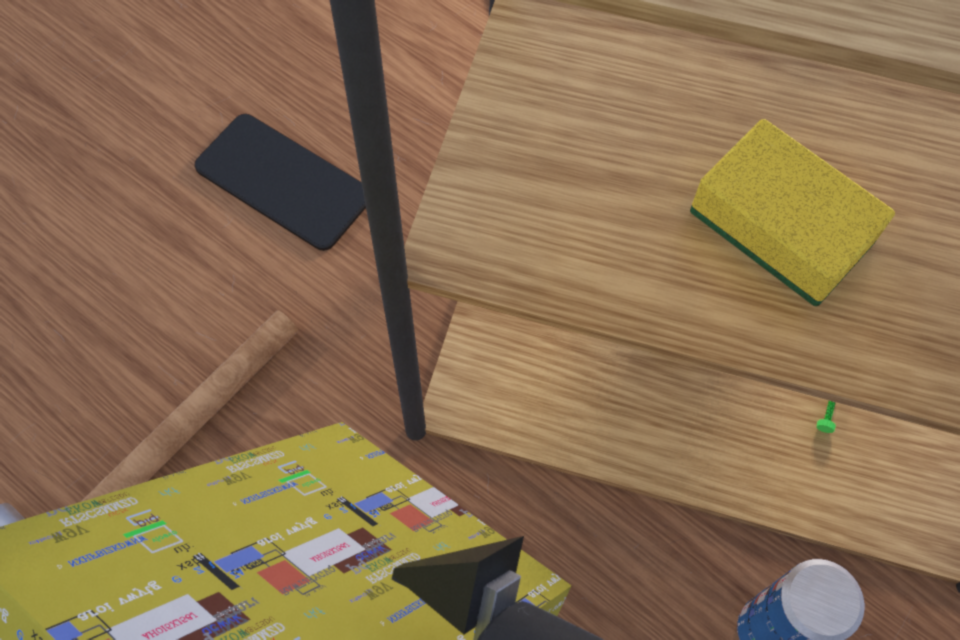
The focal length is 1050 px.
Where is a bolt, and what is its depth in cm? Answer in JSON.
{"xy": [827, 422], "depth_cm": 84.4}
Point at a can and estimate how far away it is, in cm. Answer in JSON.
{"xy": [805, 605], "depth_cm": 67.5}
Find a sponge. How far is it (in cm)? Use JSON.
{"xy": [790, 211], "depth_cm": 59.2}
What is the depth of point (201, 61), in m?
1.019
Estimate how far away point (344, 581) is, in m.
0.451
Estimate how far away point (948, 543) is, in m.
0.818
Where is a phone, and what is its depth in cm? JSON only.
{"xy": [283, 181], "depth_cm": 95.3}
